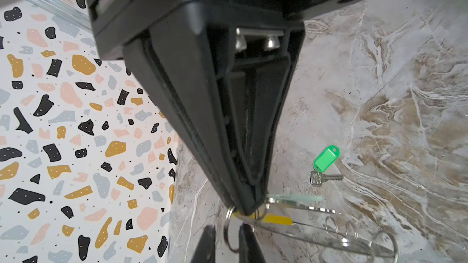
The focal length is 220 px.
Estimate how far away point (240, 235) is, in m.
0.09
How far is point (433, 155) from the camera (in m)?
0.26
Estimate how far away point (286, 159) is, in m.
0.41
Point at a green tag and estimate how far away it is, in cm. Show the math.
Position in the image: (329, 155)
Endpoints: (315, 170), (337, 147)
Span in the image = sqrt((337 - 315)^2 + (170 - 147)^2) = 32 px
True span ≈ 4.9 cm
Distance from the camera = focal length * true span / span in the image = 220 * 4.9 / 32 = 33.7 cm
